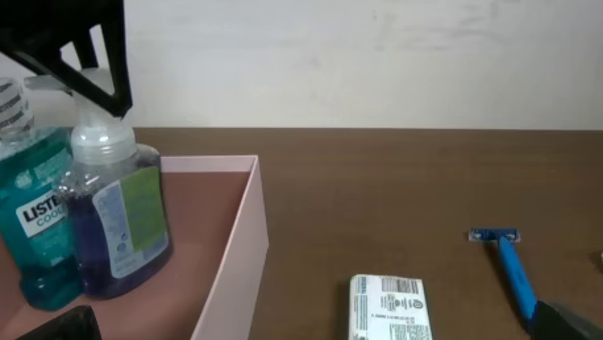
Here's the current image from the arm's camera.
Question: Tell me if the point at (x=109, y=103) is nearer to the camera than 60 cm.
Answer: Yes.

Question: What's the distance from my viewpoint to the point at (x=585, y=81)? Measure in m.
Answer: 0.553

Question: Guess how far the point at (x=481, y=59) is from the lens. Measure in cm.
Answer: 55.9

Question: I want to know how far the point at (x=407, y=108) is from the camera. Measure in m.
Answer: 0.605

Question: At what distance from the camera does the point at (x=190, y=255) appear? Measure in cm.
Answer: 39.1

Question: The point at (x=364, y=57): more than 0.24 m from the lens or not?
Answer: Yes.

